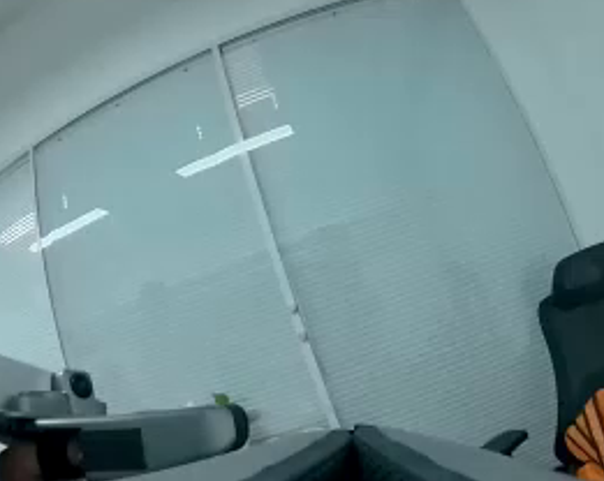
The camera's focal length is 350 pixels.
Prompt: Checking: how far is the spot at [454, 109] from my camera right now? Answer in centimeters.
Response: about 124.2cm

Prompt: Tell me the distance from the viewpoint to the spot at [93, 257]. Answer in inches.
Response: about 57.7in

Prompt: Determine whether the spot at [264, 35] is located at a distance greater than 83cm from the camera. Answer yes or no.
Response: yes

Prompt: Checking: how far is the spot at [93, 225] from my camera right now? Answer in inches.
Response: about 58.7in

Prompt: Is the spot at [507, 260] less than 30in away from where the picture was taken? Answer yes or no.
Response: no

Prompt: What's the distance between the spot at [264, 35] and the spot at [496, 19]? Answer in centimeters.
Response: about 103.1cm

